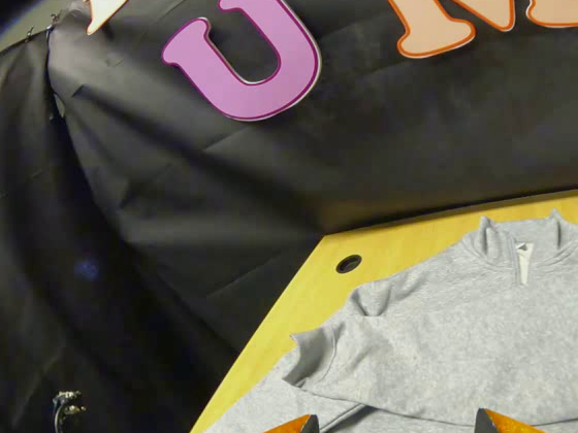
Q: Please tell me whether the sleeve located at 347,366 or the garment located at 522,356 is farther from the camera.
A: sleeve
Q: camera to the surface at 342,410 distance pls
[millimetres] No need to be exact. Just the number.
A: 294
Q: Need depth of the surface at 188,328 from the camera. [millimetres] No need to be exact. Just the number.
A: 856
